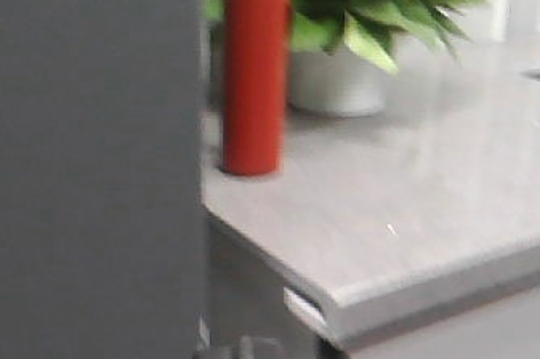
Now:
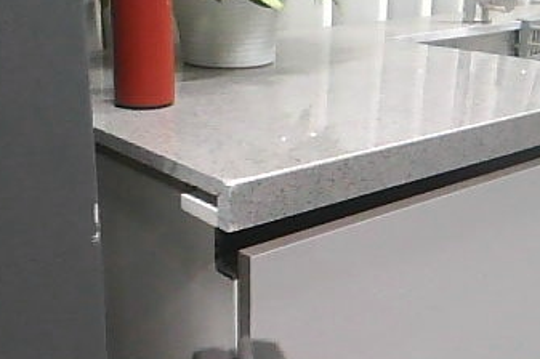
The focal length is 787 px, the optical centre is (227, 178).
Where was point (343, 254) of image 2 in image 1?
[449, 353]
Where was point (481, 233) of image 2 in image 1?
out of view
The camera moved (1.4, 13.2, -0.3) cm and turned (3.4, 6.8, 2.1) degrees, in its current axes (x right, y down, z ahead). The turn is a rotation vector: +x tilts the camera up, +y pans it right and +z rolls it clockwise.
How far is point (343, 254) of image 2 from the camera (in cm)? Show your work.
In image 1: (449, 353)
Lens distortion: small
Without the rotation = (449, 353) rotated by (-3.4, -6.8, -2.1) degrees = (360, 391)
Shift in y = 391 - 254 = 137 px
Pixels from centre = 391 - 178 = 213 px
Depth = (focal length × move down - pixels from centre × move ahead) / shift = (787 × 13.2 - 213 × (-0.3)) / 137 = (10388.4 - (-63.9)) / 137 = 10452.3 / 137 = 76.3 cm
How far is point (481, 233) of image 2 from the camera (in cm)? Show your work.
In image 1: out of view, so can't triangulate
Depth by eye ≈ 90.2 cm
